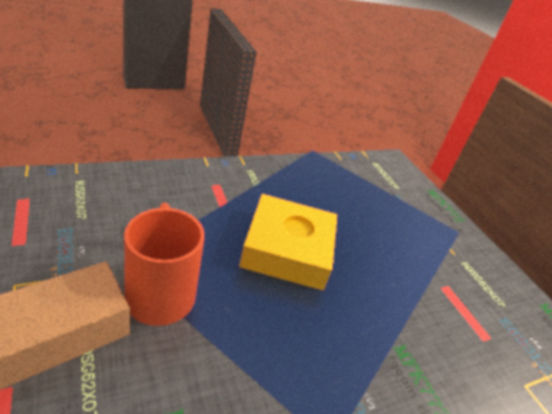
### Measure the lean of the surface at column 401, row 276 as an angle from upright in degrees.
90 degrees

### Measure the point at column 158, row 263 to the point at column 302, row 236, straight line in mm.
202mm

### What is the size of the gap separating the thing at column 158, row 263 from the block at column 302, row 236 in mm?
59mm

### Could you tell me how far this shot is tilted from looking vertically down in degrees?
51 degrees

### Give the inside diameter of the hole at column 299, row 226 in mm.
39mm

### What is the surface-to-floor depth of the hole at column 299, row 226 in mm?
8mm

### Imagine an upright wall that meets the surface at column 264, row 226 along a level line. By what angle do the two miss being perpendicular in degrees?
0 degrees

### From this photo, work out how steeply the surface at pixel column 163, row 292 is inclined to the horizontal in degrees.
90 degrees

